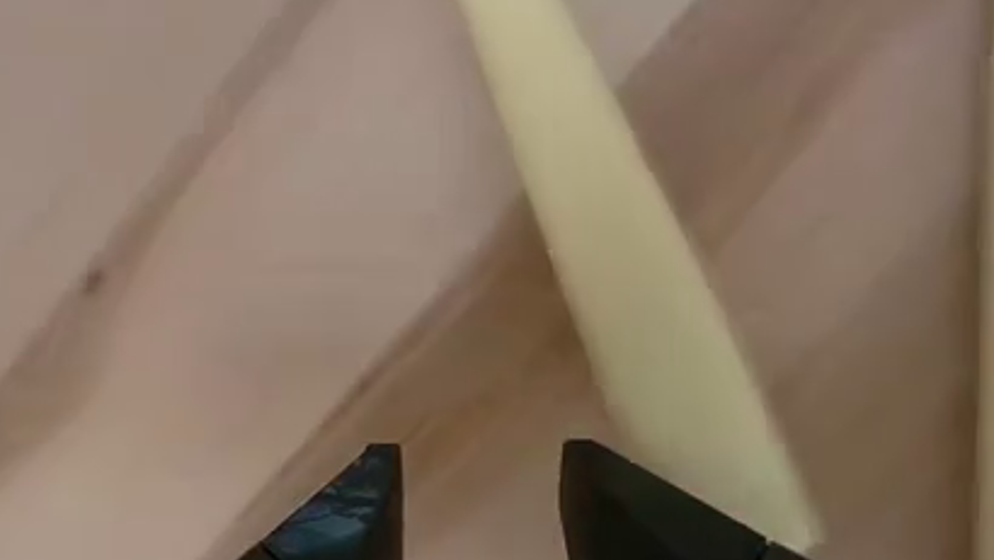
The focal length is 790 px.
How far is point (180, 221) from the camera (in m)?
0.129
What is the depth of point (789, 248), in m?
0.115
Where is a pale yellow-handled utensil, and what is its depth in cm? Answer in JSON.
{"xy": [680, 389], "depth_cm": 11.1}
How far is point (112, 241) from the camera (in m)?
0.132
